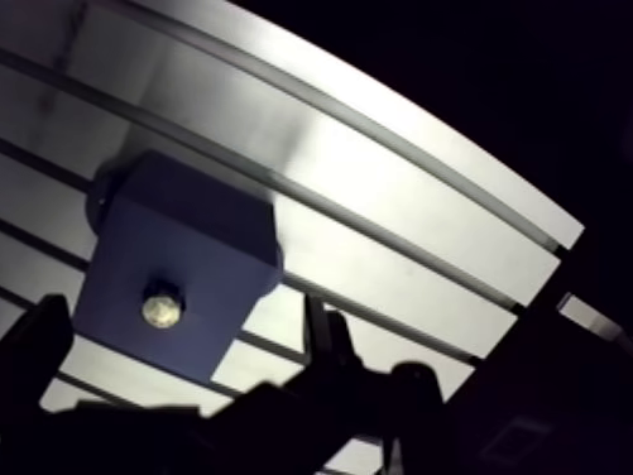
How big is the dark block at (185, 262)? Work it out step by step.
Physical size ≈ 9.8 cm
Opposite edges: (142, 359), (221, 182)
Size in the image = √((221 − 142)² + (359 − 182)²) = 194 px
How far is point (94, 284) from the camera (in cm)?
20.7
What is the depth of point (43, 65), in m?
0.226
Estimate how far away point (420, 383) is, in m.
0.113
